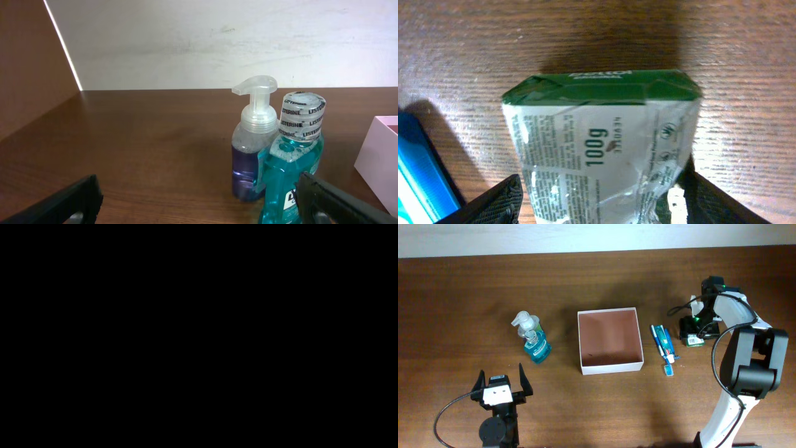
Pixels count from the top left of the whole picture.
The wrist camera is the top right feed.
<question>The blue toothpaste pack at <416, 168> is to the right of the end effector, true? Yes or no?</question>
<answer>No</answer>
